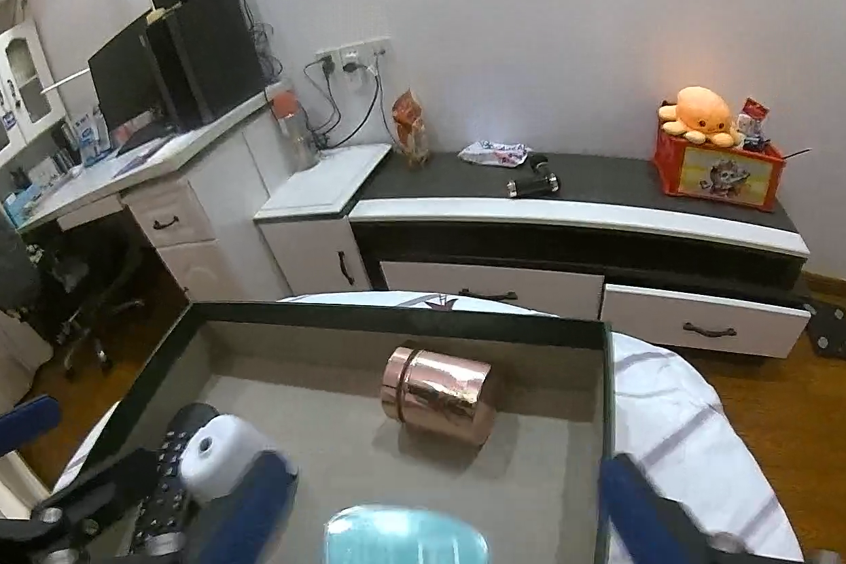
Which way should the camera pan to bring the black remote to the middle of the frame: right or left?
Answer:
left
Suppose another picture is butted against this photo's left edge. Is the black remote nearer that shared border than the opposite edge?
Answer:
yes
